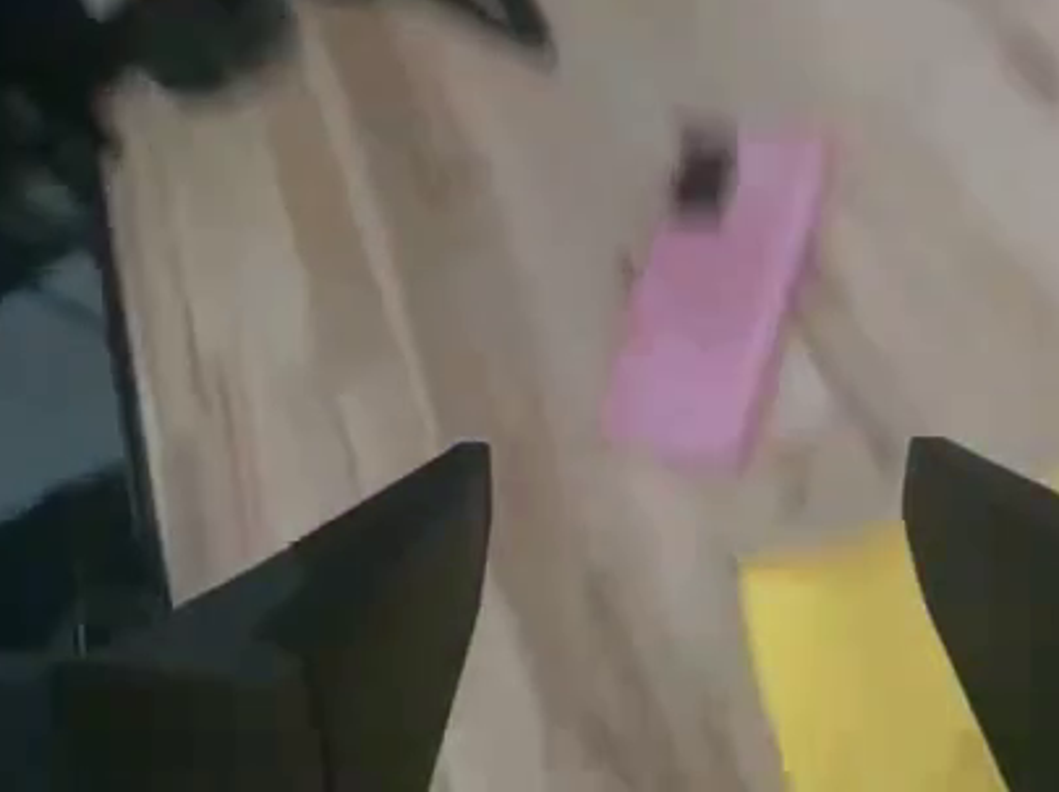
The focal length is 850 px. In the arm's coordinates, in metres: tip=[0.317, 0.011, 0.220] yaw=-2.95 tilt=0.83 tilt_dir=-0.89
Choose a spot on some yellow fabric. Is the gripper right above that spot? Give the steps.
Yellow fabric: at (864, 701)
Where the gripper would land: (936, 576)
Error right in the picture: about -0.020 m
Error up in the picture: about -0.039 m
Picture right, in the arm's axes = (cos(yaw), sin(yaw)) = (cos(-2.95), sin(-2.95)) = (-0.982, -0.190)
Picture up, in the arm's axes = (-sin(yaw), cos(yaw)) = (0.190, -0.982)
Move = error right * picture right + error up * picture up = -0.020 * (-0.982, -0.190) + (-0.039) * (0.190, -0.982) = (0.012, 0.042) m
Goal = tip + move = (0.317, 0.011) + (0.012, 0.042) = (0.329, 0.053) m
Length of the move = sqrt(0.012^2 + 0.042^2) = 0.044 m
Lined up (within 0.02 m)? 0.044 >= 0.02, so no
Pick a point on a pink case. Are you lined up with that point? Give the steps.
Pink case: at (725, 265)
Where the gripper would land: (936, 576)
Error right in the picture: about -0.071 m
Error up in the picture: about 0.131 m
Picture right, in the arm's axes = (cos(yaw), sin(yaw)) = (cos(-2.95), sin(-2.95)) = (-0.982, -0.190)
Picture up, in the arm's axes = (-sin(yaw), cos(yaw)) = (0.190, -0.982)
Move = error right * picture right + error up * picture up = -0.071 * (-0.982, -0.190) + 0.131 * (0.190, -0.982) = (0.095, -0.115) m
Goal = tip + move = (0.317, 0.011) + (0.095, -0.115) = (0.412, -0.104) m
Length of the move = sqrt(0.095^2 + (-0.115)^2) = 0.149 m
Lined up (within 0.02 m)? 0.149 >= 0.02, so no
